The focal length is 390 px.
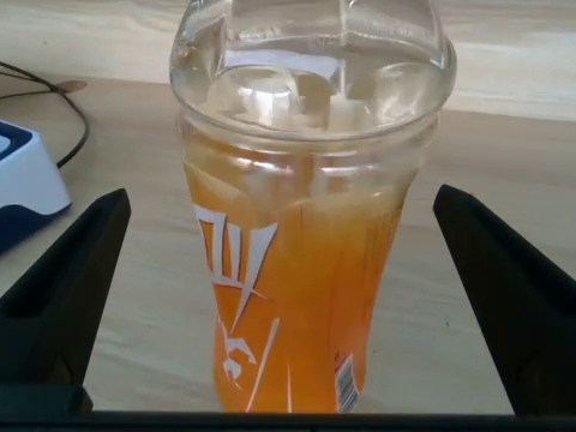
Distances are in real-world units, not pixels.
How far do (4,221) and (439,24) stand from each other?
40.2 cm

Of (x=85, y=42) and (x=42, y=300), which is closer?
(x=42, y=300)

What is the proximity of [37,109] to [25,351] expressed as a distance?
515 millimetres

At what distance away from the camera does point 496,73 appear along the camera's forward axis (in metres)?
0.40

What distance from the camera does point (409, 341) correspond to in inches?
8.79

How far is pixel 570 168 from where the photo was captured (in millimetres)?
370

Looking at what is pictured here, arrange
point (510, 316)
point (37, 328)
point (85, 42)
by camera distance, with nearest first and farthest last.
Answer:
point (37, 328)
point (510, 316)
point (85, 42)

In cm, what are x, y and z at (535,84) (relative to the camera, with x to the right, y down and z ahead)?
(23.8, -12.7, 39.7)

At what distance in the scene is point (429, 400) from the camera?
0.649 feet

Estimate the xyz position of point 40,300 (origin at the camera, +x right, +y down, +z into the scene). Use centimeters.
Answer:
(-5.1, 1.7, 7.7)

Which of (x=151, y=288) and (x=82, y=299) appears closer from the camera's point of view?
(x=82, y=299)

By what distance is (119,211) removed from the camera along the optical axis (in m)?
0.11

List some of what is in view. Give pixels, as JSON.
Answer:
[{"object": "bottle", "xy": [300, 240]}]

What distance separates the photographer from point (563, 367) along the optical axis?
0.08m

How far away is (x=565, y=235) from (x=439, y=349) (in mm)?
153

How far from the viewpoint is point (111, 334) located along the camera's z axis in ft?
0.71

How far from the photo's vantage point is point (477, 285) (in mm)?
105

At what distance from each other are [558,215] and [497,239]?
0.876 feet
